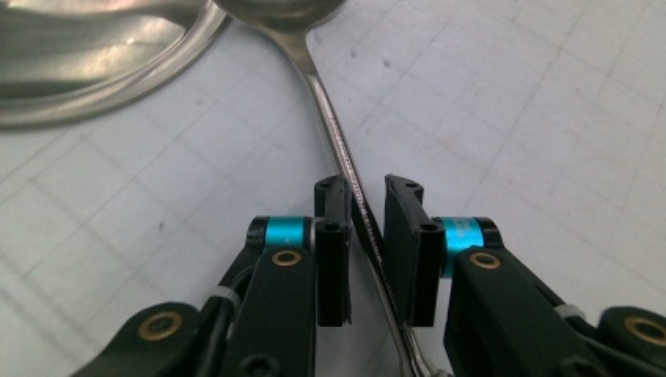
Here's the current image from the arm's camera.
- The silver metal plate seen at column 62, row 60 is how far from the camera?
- 121 mm
